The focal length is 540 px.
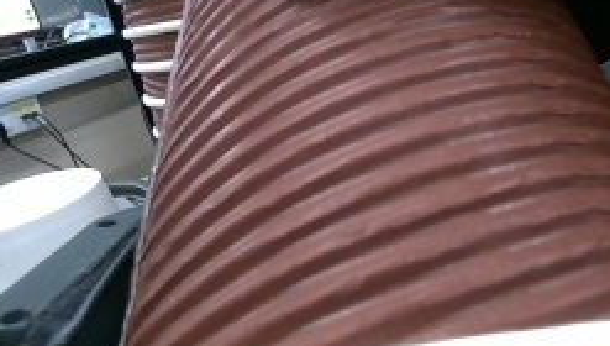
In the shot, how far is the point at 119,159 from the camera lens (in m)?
1.742

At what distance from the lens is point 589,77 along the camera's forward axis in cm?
6.1

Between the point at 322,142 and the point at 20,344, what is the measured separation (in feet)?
0.138

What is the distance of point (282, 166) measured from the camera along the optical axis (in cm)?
5.6

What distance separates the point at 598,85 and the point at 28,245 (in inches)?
6.12

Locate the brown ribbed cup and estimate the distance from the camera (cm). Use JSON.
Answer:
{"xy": [398, 174], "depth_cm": 5.1}

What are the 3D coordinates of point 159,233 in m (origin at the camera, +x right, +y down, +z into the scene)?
(-0.017, 0.007, 0.066)

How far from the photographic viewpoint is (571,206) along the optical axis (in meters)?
0.049

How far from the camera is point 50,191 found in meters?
0.186

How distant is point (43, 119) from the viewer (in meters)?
1.538

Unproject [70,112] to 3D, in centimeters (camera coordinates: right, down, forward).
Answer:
(-66.3, -17.2, 161.7)

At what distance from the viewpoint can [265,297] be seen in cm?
5.1

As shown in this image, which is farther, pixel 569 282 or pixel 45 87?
pixel 45 87

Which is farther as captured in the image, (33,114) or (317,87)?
(33,114)

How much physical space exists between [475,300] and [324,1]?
1.47 inches

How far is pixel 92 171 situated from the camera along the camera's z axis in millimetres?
195

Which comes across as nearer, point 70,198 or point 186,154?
point 186,154
